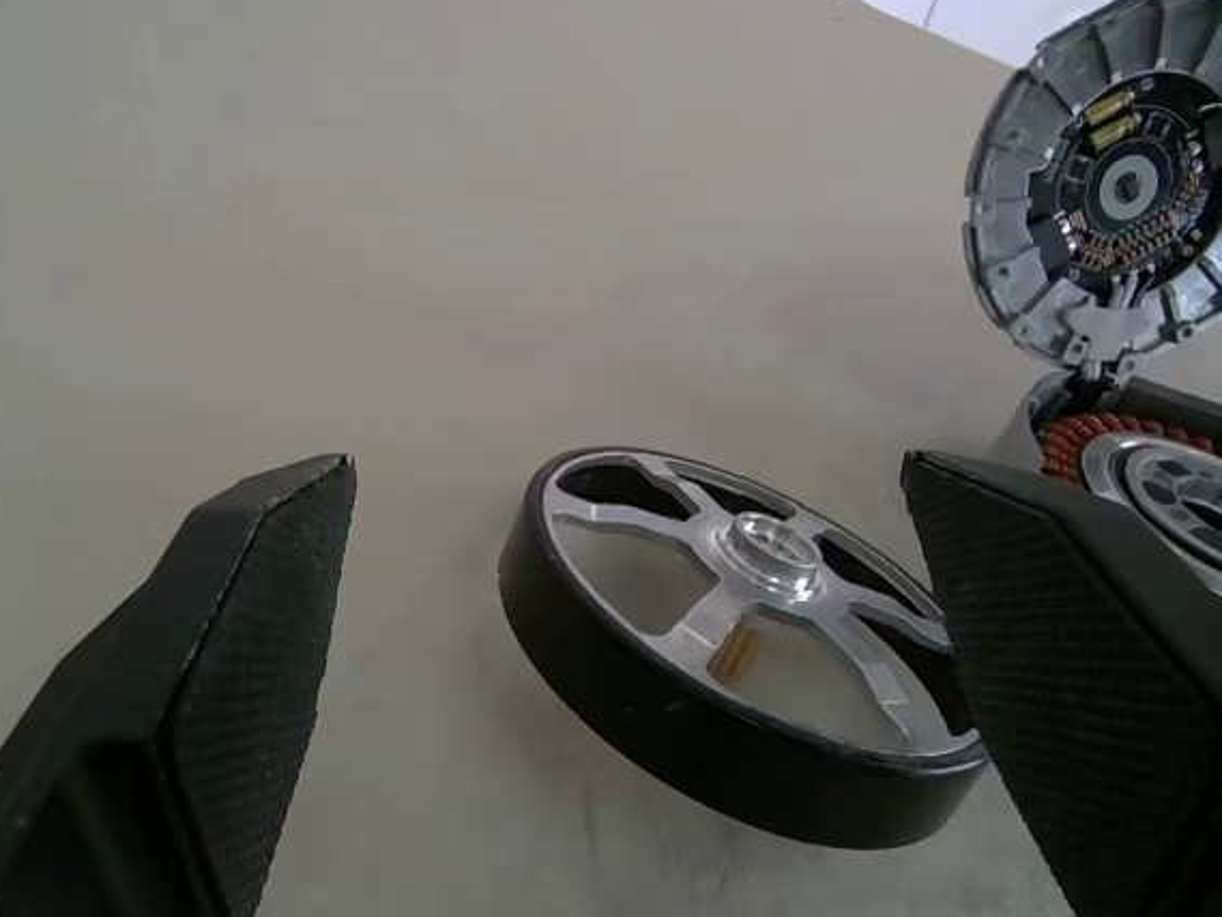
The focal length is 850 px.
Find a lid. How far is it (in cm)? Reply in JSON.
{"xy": [1096, 187], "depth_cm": 18.3}
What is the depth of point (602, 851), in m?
0.128
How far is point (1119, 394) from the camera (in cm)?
20.0
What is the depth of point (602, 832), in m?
0.130
